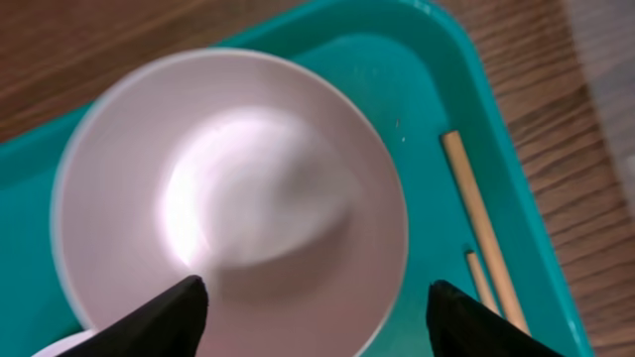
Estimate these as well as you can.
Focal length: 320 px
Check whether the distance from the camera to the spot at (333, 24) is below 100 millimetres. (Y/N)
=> N
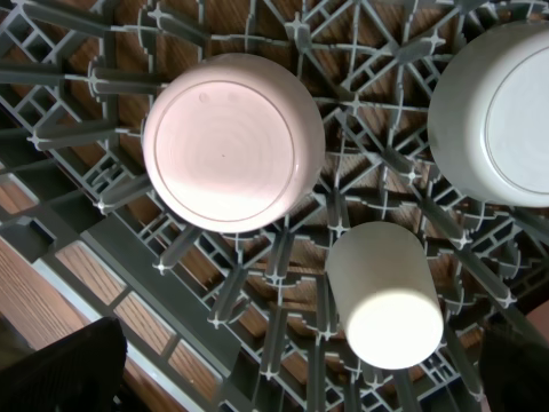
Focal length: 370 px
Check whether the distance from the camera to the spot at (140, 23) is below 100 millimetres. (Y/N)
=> N
